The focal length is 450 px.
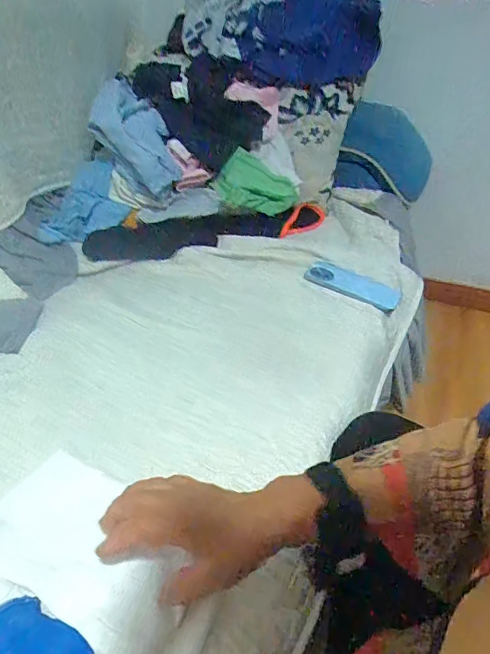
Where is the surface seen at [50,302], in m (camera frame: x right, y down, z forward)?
(-0.310, -0.038, 0.721)

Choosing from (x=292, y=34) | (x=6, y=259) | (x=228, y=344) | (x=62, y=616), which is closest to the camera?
(x=62, y=616)

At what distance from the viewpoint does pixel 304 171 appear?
1045 millimetres

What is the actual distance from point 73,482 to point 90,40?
0.940 m

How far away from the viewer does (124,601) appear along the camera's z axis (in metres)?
0.358

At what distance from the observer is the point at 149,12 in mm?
1114

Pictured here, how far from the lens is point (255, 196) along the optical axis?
0.900 meters

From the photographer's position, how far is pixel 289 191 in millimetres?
933

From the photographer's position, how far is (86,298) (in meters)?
0.737

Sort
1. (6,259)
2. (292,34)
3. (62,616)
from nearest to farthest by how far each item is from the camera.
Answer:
(62,616)
(6,259)
(292,34)

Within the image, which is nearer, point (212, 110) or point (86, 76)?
point (86, 76)

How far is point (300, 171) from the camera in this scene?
105.1cm

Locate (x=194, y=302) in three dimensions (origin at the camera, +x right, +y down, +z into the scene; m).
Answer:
(-0.085, -0.041, 0.751)

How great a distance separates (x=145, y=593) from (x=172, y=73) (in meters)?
0.984

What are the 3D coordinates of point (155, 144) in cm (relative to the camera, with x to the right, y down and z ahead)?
(-18.3, -37.4, 92.8)

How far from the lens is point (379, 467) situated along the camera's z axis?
347 millimetres

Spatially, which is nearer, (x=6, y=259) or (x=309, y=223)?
(x=6, y=259)

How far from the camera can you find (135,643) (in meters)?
0.336

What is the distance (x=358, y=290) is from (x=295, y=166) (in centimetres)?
40.8

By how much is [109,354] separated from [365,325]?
396 millimetres

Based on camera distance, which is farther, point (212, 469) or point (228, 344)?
point (228, 344)

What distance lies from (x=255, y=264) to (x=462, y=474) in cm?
58.9

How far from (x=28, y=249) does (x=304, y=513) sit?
0.669m
